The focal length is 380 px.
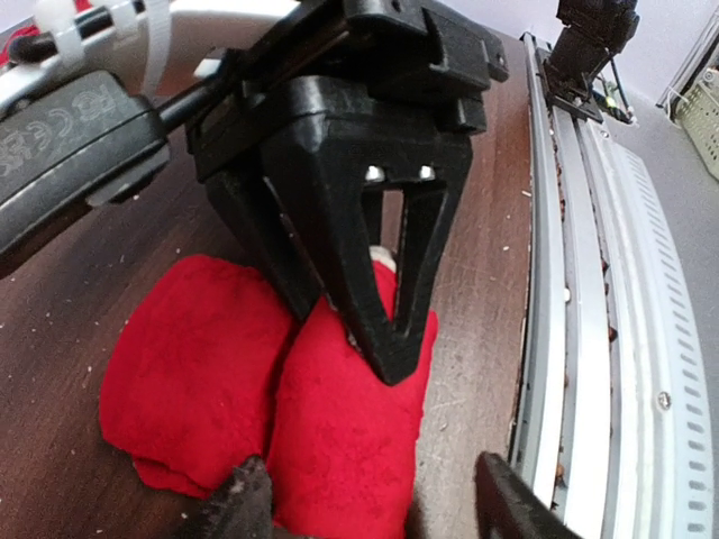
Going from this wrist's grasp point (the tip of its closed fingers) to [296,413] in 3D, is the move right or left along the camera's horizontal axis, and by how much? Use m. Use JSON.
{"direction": "left", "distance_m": 0.020}

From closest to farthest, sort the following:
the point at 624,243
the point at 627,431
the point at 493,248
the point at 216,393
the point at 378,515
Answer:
the point at 378,515 → the point at 216,393 → the point at 627,431 → the point at 493,248 → the point at 624,243

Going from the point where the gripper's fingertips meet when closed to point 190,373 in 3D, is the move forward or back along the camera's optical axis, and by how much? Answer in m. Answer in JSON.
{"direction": "forward", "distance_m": 0.019}

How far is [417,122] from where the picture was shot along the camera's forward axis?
94 millimetres

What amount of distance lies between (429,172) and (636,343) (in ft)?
0.52

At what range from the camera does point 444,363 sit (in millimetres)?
145

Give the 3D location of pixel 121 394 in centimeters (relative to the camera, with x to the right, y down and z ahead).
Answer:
(-8.2, 3.8, 10.3)

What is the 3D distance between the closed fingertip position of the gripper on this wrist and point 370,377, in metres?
0.03

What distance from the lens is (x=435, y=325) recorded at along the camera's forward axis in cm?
13.5

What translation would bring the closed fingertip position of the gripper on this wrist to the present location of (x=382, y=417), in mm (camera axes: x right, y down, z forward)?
(2, -15, 6)

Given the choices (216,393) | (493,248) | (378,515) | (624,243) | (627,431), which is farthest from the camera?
(624,243)

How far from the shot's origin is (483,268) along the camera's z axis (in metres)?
0.18

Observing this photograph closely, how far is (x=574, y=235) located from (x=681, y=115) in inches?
21.64

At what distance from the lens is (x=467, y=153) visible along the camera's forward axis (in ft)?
0.37

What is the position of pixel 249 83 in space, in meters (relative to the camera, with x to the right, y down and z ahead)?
(-0.031, -0.051, 0.086)

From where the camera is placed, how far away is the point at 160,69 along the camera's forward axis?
6.5cm

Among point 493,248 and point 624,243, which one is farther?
point 624,243

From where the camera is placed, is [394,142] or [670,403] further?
[670,403]

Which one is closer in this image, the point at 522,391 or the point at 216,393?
the point at 216,393

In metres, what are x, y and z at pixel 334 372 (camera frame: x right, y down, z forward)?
(-0.010, 0.025, 0.100)

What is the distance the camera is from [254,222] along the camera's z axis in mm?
110

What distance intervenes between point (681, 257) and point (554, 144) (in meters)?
0.14

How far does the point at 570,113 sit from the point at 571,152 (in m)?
0.09

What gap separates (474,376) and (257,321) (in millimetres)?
86

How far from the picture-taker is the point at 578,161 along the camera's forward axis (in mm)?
267

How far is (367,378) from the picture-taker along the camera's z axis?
10.4 cm

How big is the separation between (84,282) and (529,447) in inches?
7.81
